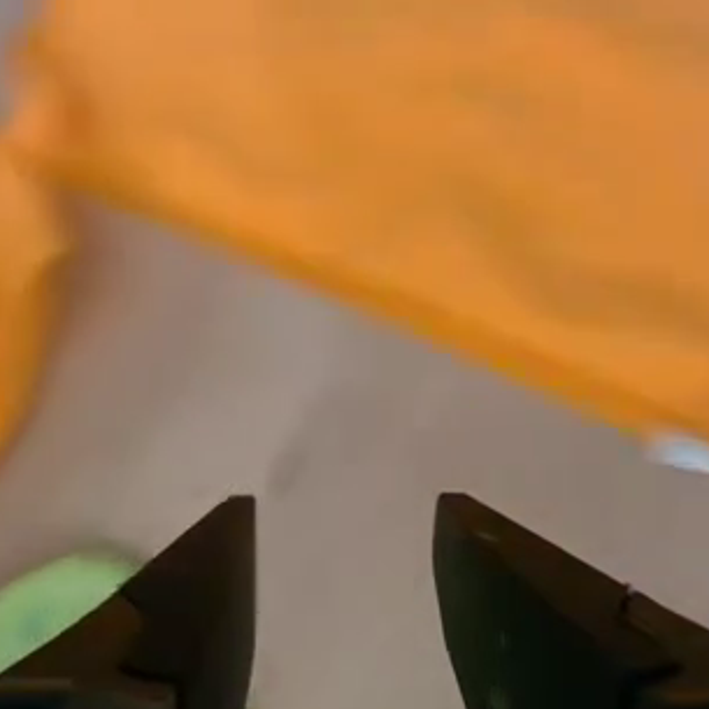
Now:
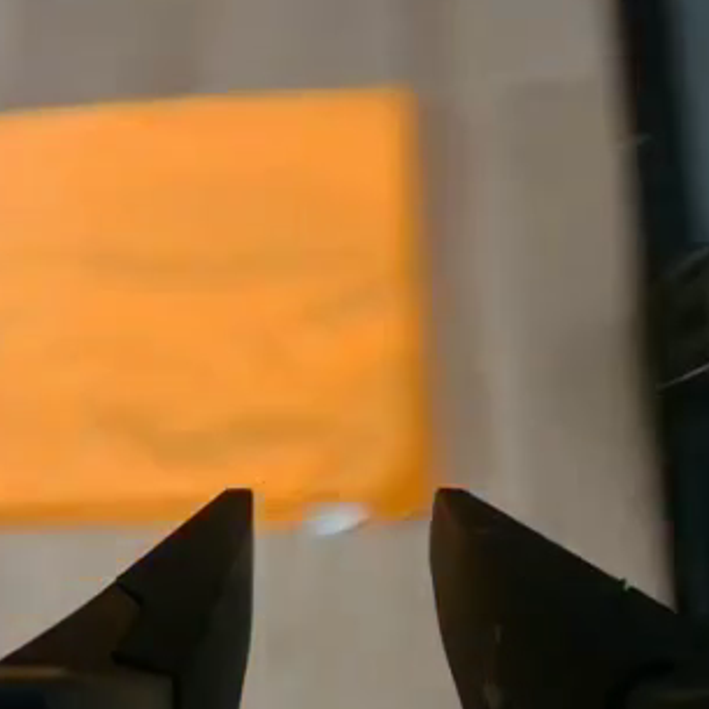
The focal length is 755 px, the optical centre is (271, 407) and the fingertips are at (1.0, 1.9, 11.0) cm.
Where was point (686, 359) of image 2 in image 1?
out of view
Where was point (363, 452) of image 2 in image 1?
out of view
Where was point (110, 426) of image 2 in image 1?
[481, 222]
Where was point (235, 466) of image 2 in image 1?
[615, 343]
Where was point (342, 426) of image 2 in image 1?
out of view
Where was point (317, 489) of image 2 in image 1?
[695, 415]
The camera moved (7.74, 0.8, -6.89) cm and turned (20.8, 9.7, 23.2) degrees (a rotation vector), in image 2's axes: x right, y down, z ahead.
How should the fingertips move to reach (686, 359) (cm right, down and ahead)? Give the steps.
In image 1: out of view, so can't triangulate
Estimated depth: about 28.0 cm
Right of the camera = (x - centre x) * depth / focal length = (686 - 271) * 28.0 / 755 = 15.4 cm
Down from the camera = (y - centre y) * depth / focal length = (359 - 407) * 28.0 / 755 = -1.8 cm
Offset = (right, down, depth) - fingertips = (15.4, -1.8, 28.0) - (1.0, 1.9, 11.0) = (14.4, -3.7, 17.0) cm
Between the fingers? no
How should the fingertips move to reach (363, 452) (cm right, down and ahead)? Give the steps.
In image 1: out of view, so can't triangulate
Estimated depth: about 30.0 cm
Right of the camera = (x - centre x) * depth / focal length = (363 - 271) * 30.0 / 755 = 3.7 cm
Down from the camera = (y - centre y) * depth / focal length = (452 - 407) * 30.0 / 755 = 1.8 cm
Offset = (right, down, depth) - fingertips = (3.7, 1.8, 30.0) - (1.0, 1.9, 11.0) = (2.7, -0.1, 19.0) cm
Between the fingers? no
